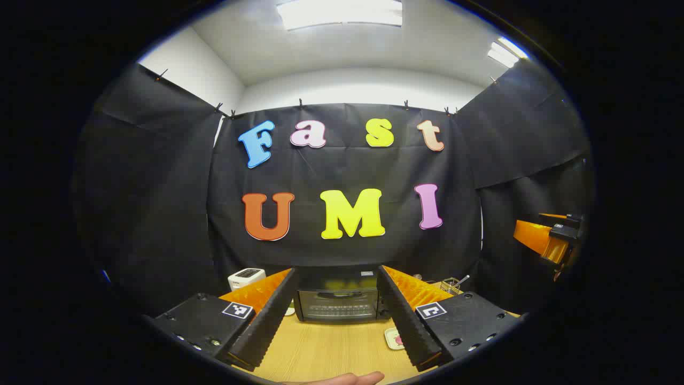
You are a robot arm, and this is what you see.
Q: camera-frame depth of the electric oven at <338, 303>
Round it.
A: Roughly 45 centimetres.
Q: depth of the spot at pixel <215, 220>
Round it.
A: Roughly 75 centimetres.
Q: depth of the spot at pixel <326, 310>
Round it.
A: Roughly 45 centimetres.
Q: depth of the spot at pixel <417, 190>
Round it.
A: Roughly 89 centimetres.
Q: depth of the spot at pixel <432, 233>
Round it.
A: Roughly 82 centimetres.
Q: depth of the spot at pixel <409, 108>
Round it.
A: Roughly 104 centimetres.
